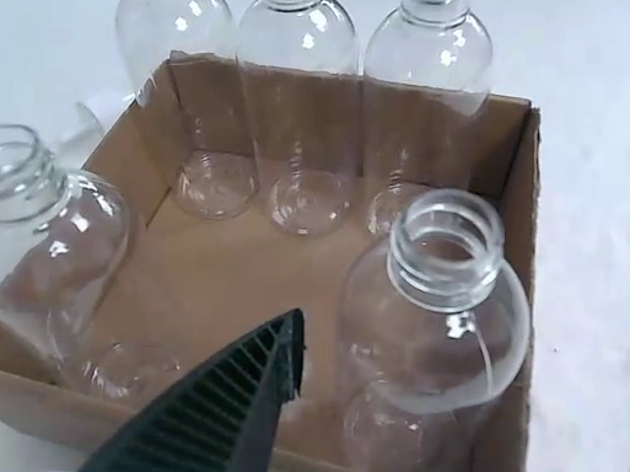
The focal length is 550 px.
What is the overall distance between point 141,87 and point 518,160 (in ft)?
0.485

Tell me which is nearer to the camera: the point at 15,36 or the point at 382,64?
the point at 382,64

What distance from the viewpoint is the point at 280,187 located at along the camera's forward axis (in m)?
0.234

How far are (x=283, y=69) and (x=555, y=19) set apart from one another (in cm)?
21.4

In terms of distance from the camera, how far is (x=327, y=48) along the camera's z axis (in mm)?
186

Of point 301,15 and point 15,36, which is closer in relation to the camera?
point 301,15

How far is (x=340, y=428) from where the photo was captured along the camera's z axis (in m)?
0.185

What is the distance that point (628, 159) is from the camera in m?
0.257

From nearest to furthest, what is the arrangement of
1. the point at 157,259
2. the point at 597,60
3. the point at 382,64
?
the point at 382,64, the point at 157,259, the point at 597,60

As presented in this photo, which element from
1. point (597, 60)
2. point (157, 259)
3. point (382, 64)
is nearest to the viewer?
point (382, 64)

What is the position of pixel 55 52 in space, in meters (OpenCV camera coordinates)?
(-0.142, -0.101, 0.313)

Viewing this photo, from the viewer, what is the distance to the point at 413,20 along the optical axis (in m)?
0.165

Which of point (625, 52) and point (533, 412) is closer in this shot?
point (533, 412)

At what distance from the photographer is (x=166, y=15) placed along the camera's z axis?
7.23 inches

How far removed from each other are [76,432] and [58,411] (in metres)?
0.015

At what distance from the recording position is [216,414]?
0.317 ft

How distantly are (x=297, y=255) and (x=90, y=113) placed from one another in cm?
12.3

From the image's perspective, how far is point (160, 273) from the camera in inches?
8.87

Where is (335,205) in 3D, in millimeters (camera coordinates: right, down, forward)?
(9, -13, 236)

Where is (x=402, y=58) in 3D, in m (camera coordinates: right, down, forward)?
(0.027, -0.055, 0.171)

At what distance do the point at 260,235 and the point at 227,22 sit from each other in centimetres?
8.4

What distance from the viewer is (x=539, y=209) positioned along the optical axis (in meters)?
0.242

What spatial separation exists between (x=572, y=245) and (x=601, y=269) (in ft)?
0.049
